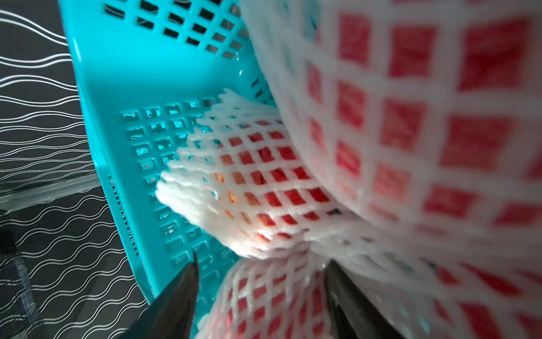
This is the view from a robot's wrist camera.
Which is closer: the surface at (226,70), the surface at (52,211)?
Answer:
surface at (226,70)
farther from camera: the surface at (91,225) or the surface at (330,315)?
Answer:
surface at (91,225)
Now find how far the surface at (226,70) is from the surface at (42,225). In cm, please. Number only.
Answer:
68.2
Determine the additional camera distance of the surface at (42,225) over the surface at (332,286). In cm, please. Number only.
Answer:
41.3
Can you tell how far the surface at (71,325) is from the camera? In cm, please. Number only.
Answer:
48.9
